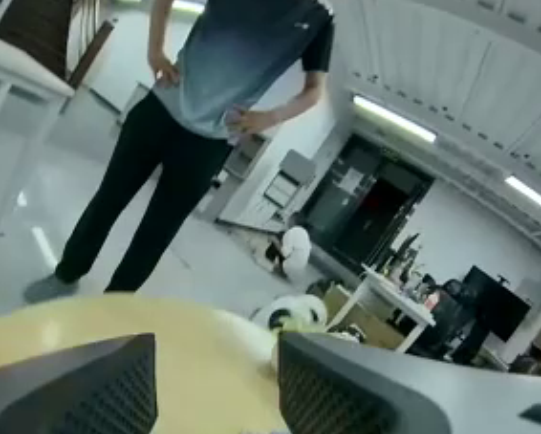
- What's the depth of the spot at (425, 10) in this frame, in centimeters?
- 191.3 cm
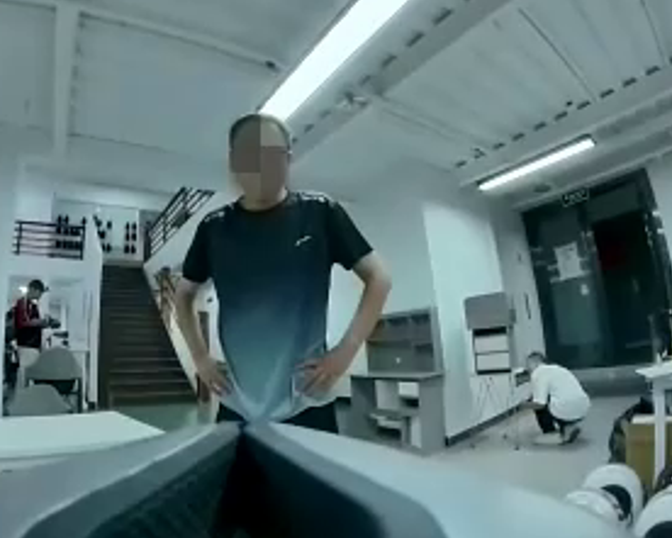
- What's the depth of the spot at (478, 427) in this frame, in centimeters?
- 367.4 cm
